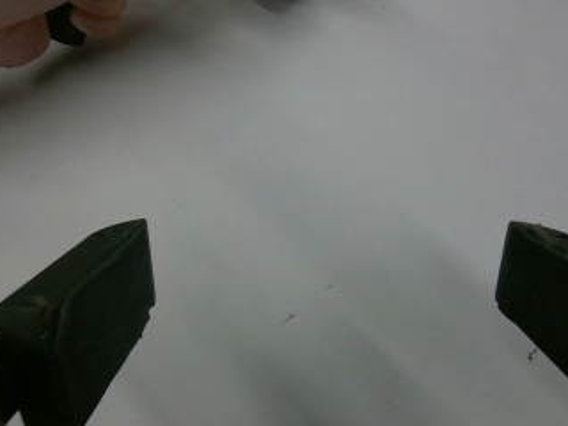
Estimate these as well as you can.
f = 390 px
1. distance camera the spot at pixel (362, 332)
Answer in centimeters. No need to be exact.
13cm.
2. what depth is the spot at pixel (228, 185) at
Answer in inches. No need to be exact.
The spot at pixel (228, 185) sits about 7in away.
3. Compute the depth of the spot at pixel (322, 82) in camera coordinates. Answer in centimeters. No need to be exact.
Looks like 20cm.
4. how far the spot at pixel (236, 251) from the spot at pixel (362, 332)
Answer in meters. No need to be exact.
Just about 0.06m.
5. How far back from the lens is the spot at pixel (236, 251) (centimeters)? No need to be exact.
Estimated at 15cm.
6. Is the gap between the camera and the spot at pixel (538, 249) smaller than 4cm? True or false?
False
